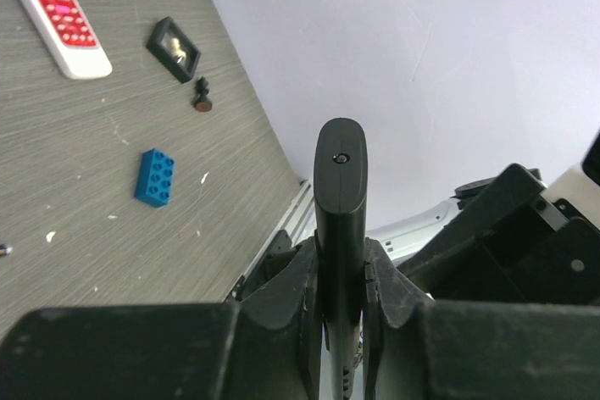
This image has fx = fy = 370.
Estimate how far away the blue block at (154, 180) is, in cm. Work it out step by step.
Actual size ≈ 6.5 cm
Opposite edges: (150, 204), (160, 152)
Size in pixels = √((160 - 150)² + (204 - 152)²) = 53 px
Depth = focal length · actual size / size in pixels = 370 · 6.5 / 53 = 45.4 cm
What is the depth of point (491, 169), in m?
0.788
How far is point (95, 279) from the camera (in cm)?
35.0
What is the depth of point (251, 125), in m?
0.712
